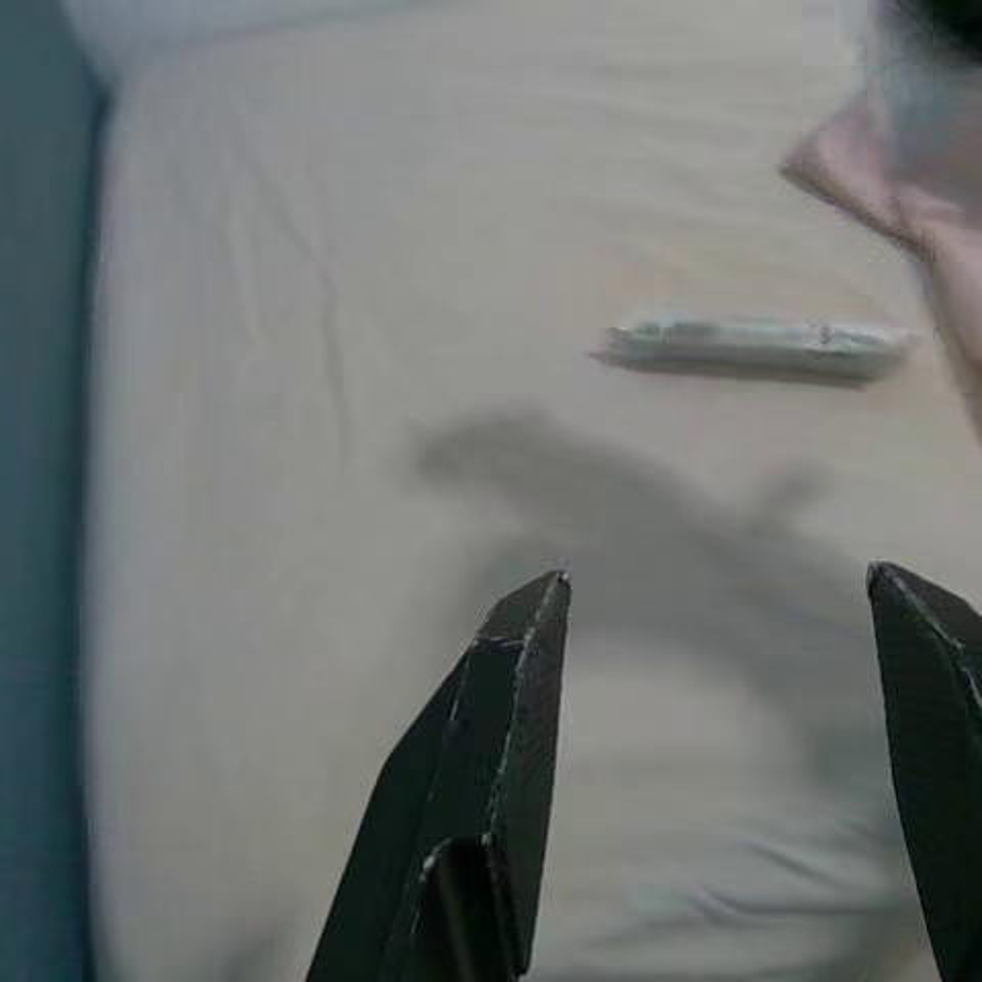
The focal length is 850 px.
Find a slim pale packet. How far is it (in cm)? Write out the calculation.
Location: (753, 344)
Opposite edges: (609, 334), (905, 354)
Span in pixels = √((905 - 609)² + (354 - 334)²) = 297 px
True span ≈ 14.4 cm
Distance = focal length · true span / span in pixels = 850 · 14.4 / 297 = 41.2 cm
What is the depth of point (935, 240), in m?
0.482
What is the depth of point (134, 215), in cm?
55.5
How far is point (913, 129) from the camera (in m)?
0.515
